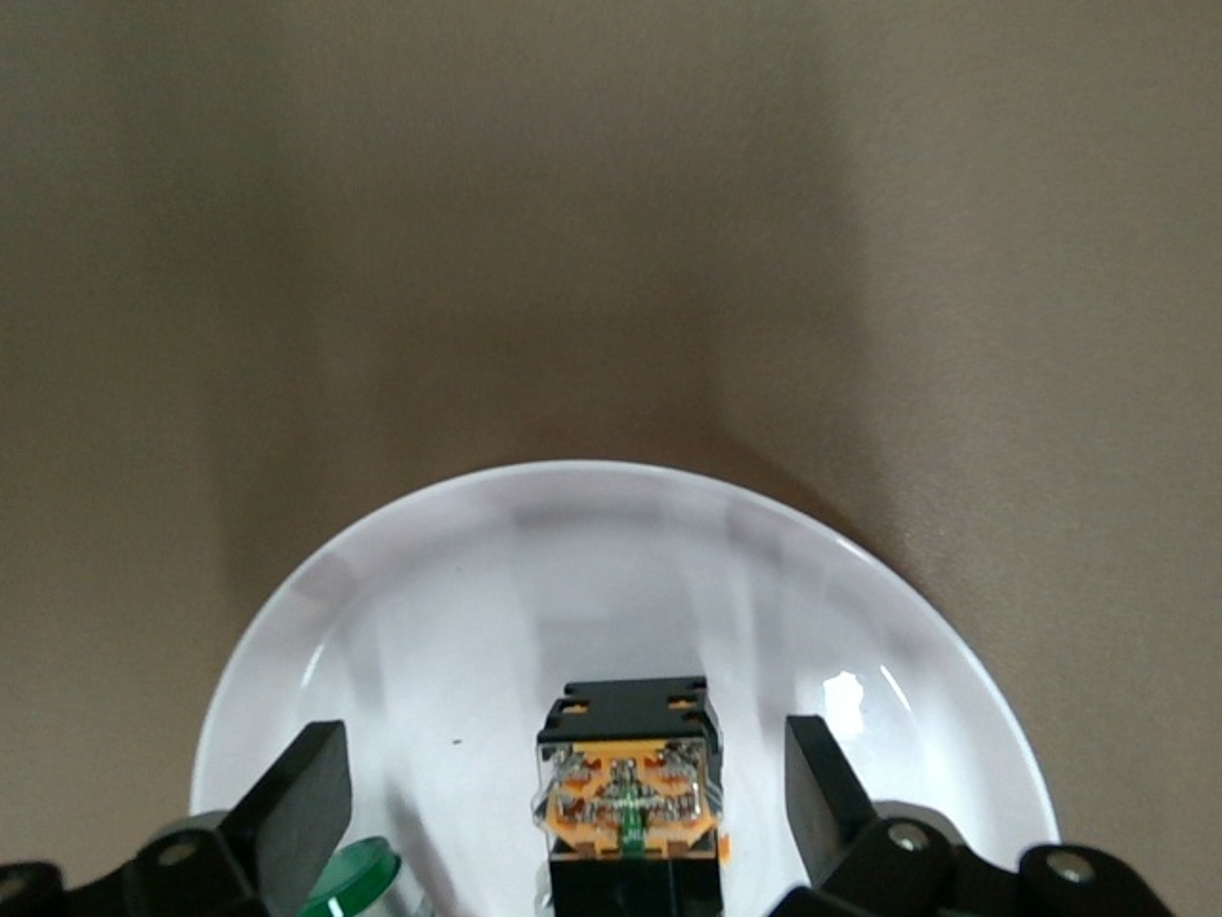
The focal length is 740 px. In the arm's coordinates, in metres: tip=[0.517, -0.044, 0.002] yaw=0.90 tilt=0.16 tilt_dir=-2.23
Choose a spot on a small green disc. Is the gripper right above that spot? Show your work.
Small green disc: pixel (344, 877)
Spot straight below the gripper: (567, 730)
Offset right in the image: about -0.045 m
Offset up in the image: about -0.027 m
Image right, in the arm's axes = (cos(yaw), sin(yaw)) = (cos(0.90), sin(0.90)) = (0.622, 0.783)
Image up, in the arm's axes = (-sin(yaw), cos(yaw)) = (-0.783, 0.622)
Move = offset right * image right + offset up * image up = -0.045 * (0.622, 0.783) + (-0.027) * (-0.783, 0.622) = (-0.007, -0.052) m
New position = tip + move = (0.517, -0.044) + (-0.007, -0.052) = (0.510, -0.096) m
Length of the move = sqrt((-0.007)^2 + (-0.052)^2) = 0.052 m
Lined up (within 0.02 m)? 0.052 >= 0.02, so no
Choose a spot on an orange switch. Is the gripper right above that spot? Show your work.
Orange switch: pixel (631, 791)
Spot straight below the gripper: (567, 730)
Offset right in the image: about 0.018 m
Offset up in the image: about 0.003 m
Image right, in the arm's axes = (cos(yaw), sin(yaw)) = (cos(0.90), sin(0.90)) = (0.622, 0.783)
Image up, in the arm's axes = (-sin(yaw), cos(yaw)) = (-0.783, 0.622)
Move = offset right * image right + offset up * image up = 0.018 * (0.622, 0.783) + 0.003 * (-0.783, 0.622) = (0.009, 0.016) m
New position = tip + move = (0.517, -0.044) + (0.009, 0.016) = (0.526, -0.028) m
Length of the move = sqrt(0.009^2 + 0.016^2) = 0.018 m
Lined up (within 0.02 m)? 0.018 < 0.02, so yes
